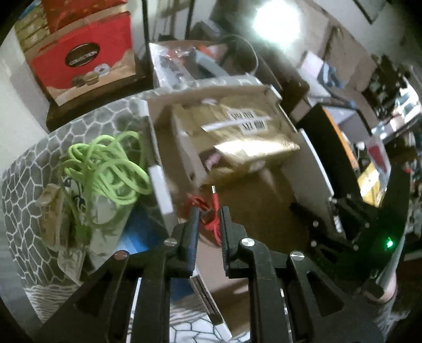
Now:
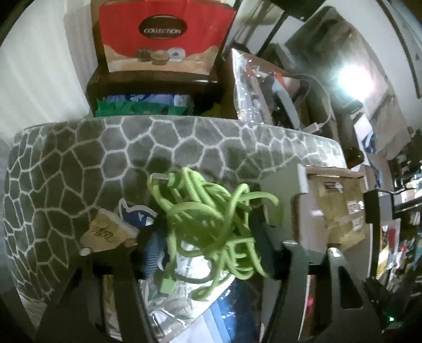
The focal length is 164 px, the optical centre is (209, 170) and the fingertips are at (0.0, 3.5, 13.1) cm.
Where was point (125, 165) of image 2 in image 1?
[60, 155]
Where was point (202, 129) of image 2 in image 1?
[100, 114]
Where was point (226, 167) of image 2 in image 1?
[116, 131]
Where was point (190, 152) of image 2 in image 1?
[94, 132]
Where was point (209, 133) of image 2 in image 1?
[105, 114]
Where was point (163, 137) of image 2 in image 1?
[77, 130]
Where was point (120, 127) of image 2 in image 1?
[56, 136]
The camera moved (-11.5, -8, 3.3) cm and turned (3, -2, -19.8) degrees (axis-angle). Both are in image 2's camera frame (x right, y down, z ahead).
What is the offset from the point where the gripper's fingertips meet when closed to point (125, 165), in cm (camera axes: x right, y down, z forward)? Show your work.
Same point in image 1: (60, 155)
Lens distortion: too large to triangulate
Estimated depth: about 14.2 cm
Right of the camera: about -8.1 cm
Down from the camera: about -0.5 cm
From the fingertips = (right, down, depth) - fingertips = (-8.1, -0.5, 14.2) - (0.0, 3.5, 13.1) = (-8.1, -4.0, 1.1) cm
If I closed now, would that point be between the fingertips? no
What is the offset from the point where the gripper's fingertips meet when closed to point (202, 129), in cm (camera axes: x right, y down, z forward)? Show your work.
Same point in image 1: (100, 114)
Lens distortion: too large to triangulate
Estimated depth: about 17.5 cm
Right of the camera = (x - centre x) * depth / focal length = (202 - 209) * 17.5 / 164 = -0.7 cm
Down from the camera = (y - centre y) * depth / focal length = (129 - 170) * 17.5 / 164 = -4.4 cm
From the fingertips = (right, down, depth) - fingertips = (-0.7, -4.4, 17.5) - (0.0, 3.5, 13.1) = (-0.7, -7.9, 4.4) cm
If I closed now, would that point be between the fingertips? no
